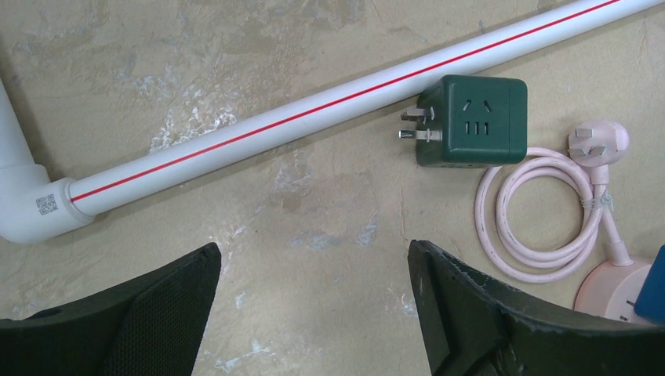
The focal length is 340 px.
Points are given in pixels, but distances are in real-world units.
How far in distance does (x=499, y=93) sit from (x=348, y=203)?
0.127 metres

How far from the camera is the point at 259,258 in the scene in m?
0.252

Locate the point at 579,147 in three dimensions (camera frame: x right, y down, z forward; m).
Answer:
(0.193, -0.035, 0.267)

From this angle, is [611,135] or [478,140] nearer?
[478,140]

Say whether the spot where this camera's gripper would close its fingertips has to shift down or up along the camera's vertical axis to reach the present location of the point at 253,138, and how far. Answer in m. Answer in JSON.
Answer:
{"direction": "up", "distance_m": 0.060}

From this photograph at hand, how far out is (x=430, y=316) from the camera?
0.388 ft

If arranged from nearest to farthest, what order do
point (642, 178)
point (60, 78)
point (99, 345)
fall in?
1. point (99, 345)
2. point (60, 78)
3. point (642, 178)

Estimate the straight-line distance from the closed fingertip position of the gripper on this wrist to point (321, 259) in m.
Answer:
0.113

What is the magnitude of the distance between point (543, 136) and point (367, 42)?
0.165 m

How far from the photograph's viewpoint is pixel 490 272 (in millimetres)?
273

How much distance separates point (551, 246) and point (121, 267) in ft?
1.106

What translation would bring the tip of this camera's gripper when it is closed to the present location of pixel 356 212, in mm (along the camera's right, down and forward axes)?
(22, -7, 112)

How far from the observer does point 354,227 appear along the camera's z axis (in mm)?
260

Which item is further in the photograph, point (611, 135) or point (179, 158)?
point (611, 135)

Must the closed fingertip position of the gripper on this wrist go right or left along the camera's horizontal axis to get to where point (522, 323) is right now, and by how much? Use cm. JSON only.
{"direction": "right", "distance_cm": 4.3}

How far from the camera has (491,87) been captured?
0.213 meters

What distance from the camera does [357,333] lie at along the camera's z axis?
26.0 centimetres

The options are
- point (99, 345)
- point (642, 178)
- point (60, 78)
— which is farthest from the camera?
point (642, 178)

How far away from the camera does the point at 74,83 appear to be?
23.9cm

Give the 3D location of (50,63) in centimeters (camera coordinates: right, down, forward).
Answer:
(-20.4, -9.1, 23.7)

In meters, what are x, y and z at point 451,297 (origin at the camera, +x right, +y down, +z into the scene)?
(0.034, 0.031, 0.099)

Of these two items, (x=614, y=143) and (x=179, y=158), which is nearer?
(x=179, y=158)

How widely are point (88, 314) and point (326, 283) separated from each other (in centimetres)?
19.7

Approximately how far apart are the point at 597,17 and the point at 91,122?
39.0 centimetres

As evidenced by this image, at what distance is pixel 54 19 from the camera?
0.779ft

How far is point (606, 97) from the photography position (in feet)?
0.935

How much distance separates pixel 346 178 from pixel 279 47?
11.2cm
